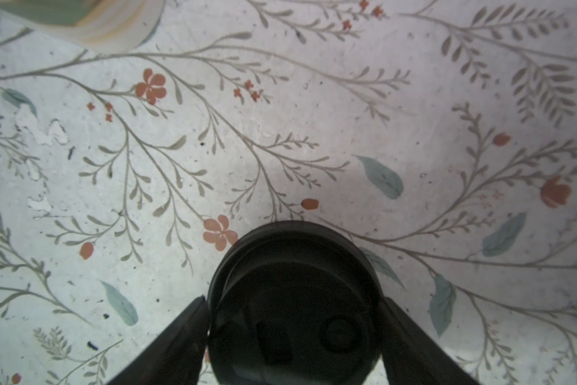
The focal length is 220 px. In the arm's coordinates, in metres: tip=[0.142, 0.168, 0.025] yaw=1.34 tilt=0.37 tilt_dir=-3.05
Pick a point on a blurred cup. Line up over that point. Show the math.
Blurred cup: pixel (114, 22)
Going straight down, the gripper lands at: (294, 311)
Error right in the picture ≈ -0.075 m
Error up in the picture ≈ 0.113 m
Picture right, in the arm's axes = (cos(yaw), sin(yaw)) = (cos(1.34), sin(1.34)) = (0.229, 0.973)
Picture up, in the arm's axes = (-sin(yaw), cos(yaw)) = (-0.973, 0.229)
Move = error right × picture right + error up × picture up = -0.075 × (0.229, 0.973) + 0.113 × (-0.973, 0.229) = (-0.127, -0.047) m
New position = tip + move = (0.142, 0.168) + (-0.127, -0.047) = (0.015, 0.121) m
Distance to move = √((-0.127)² + (-0.047)²) = 0.135 m
Lined up already (within 0.02 m)? 0.135 ≥ 0.02, so no
